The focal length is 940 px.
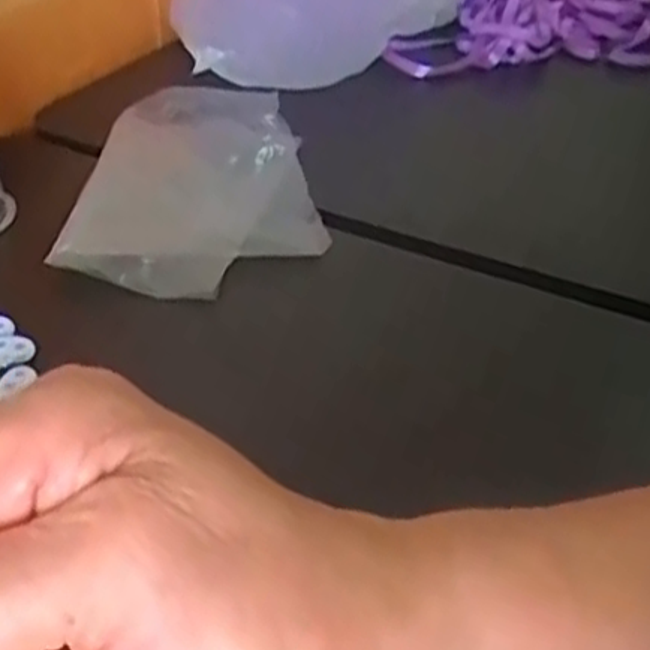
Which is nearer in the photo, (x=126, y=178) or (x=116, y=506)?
(x=116, y=506)

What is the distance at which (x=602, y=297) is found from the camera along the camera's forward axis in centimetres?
50.5

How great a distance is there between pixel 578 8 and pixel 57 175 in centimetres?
48.7

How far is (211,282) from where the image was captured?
1.657 feet

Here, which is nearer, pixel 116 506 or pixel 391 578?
pixel 116 506

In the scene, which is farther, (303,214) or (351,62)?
(351,62)

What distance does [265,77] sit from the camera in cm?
73.7

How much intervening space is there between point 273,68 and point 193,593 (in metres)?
0.614

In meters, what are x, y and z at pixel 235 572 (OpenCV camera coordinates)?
(-0.016, 0.046, 0.173)

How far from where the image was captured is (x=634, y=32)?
0.820m

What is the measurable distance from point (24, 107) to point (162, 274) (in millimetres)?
264

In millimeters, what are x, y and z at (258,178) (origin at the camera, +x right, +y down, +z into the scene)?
(-42, -93, 595)

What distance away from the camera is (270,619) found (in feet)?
0.576

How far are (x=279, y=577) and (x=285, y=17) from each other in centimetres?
59.2

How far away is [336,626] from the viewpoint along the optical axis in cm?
18.4

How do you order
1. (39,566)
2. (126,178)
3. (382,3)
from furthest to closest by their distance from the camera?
1. (382,3)
2. (126,178)
3. (39,566)

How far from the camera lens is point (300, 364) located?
1.927 feet

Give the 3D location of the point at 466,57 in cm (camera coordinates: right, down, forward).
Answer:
(11.6, -21.9, 77.2)

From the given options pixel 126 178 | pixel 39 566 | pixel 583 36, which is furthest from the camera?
pixel 583 36

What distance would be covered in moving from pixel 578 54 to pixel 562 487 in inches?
15.95

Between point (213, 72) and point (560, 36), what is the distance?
12.49 inches

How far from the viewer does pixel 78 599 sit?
166mm

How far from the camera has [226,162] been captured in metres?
0.600
